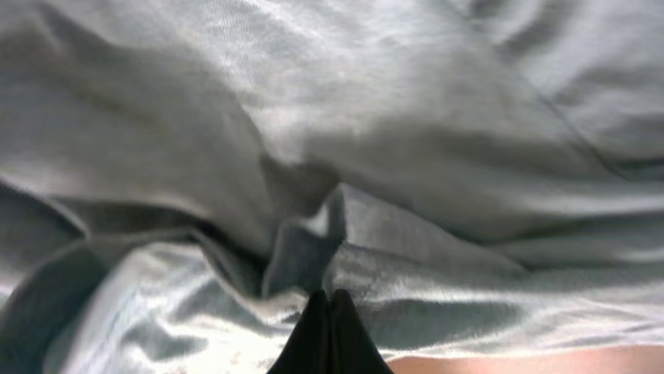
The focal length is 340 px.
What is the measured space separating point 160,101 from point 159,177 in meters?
0.02

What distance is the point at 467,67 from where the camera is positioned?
0.265 ft

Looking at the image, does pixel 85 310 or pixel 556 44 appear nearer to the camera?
pixel 556 44

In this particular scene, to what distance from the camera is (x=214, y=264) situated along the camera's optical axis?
4.00 inches

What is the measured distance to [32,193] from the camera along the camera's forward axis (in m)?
0.09

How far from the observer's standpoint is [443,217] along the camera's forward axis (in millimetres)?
105

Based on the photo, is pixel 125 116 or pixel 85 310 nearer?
pixel 125 116

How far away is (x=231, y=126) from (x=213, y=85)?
1.1 centimetres

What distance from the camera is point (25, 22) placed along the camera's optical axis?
0.232ft

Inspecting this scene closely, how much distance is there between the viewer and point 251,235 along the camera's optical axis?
100mm

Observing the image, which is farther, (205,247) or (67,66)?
(205,247)

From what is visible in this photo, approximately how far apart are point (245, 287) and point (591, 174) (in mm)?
109

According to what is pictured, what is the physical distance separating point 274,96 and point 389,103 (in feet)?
0.09

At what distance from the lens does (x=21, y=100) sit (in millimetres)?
79

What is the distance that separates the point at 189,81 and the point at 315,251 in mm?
57

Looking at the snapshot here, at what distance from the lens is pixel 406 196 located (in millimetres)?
100

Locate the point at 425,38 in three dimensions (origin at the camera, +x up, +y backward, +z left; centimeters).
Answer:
(3.3, -7.6, -2.1)

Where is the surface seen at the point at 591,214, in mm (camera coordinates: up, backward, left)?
(-9, -106, -82)

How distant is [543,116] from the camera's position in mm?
89

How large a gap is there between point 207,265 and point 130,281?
0.02 meters

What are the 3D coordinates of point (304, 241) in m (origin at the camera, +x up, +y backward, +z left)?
(-0.016, -0.100, 0.008)
